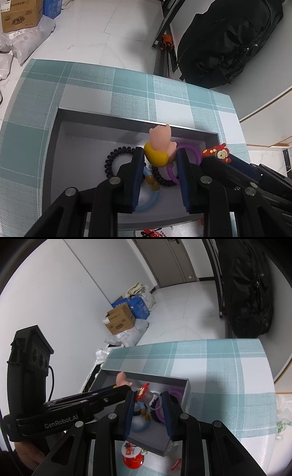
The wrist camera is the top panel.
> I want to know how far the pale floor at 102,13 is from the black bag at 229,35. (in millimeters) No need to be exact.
1204 mm
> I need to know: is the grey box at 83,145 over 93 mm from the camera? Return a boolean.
True
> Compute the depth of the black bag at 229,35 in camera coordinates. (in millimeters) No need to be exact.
314 mm
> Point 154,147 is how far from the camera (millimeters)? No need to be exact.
113 mm
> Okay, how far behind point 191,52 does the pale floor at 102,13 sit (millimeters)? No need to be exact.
583 mm
